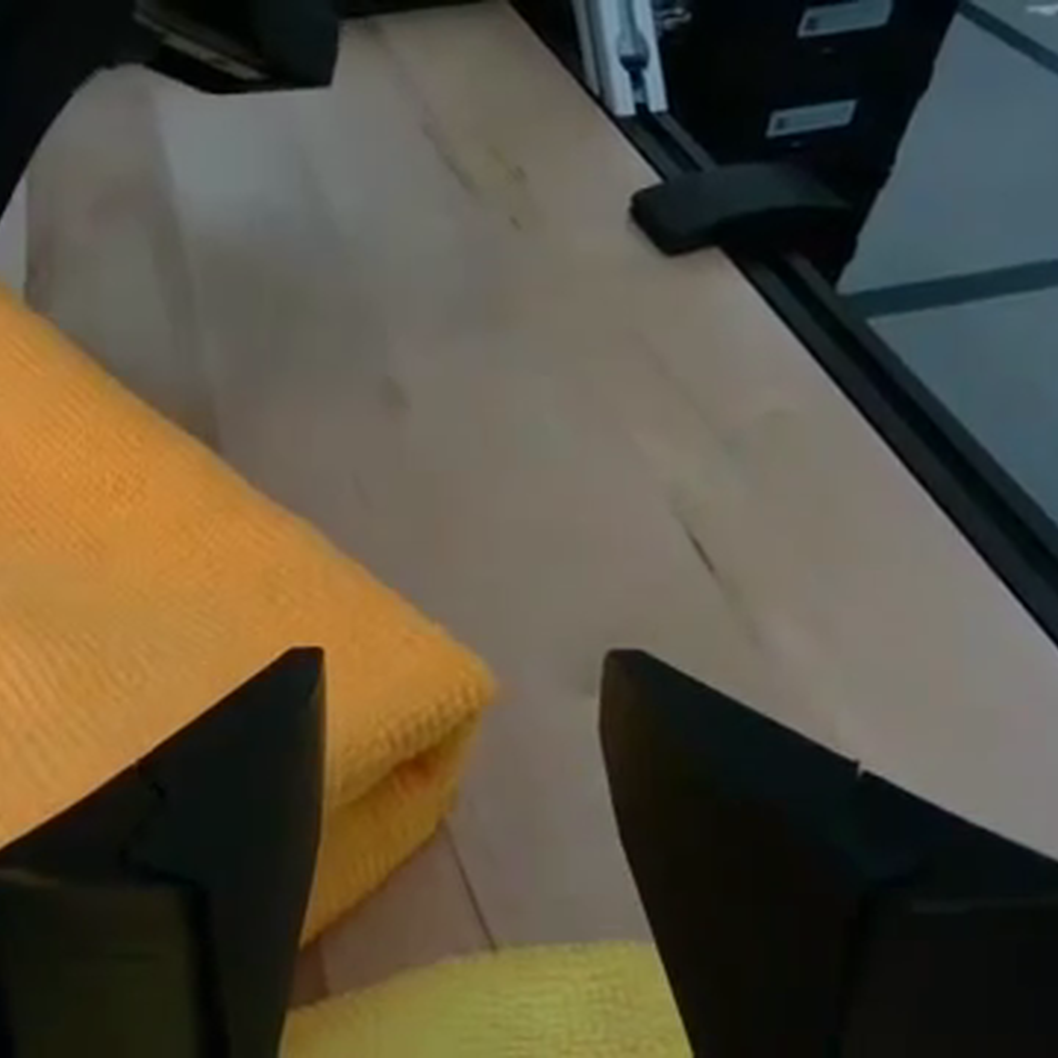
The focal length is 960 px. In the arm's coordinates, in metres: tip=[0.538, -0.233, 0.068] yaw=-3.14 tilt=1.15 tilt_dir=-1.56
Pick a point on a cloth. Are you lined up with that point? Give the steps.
Cloth: at (527, 1000)
Spot straight below the gripper: (466, 924)
Gap right in the image ≈ 0.008 m
Gap up in the image ≈ -0.014 m
Image right, in the arm's axes = (cos(yaw), sin(yaw)) = (cos(-3.14), sin(-3.14)) = (-1.000, -0.002)
Image up, in the arm's axes = (-sin(yaw), cos(yaw)) = (0.002, -1.000)
Move = gap right × image right + gap up × image up = 0.008 × (-1.000, -0.002) + (-0.014) × (0.002, -1.000) = (-0.008, 0.014) m
Target = tip + move = (0.538, -0.233) + (-0.008, 0.014) = (0.530, -0.219) m
Length of the move = √((-0.008)² + 0.014²) = 0.016 m
Lined up (within 0.02 m)? 0.016 < 0.02, so yes
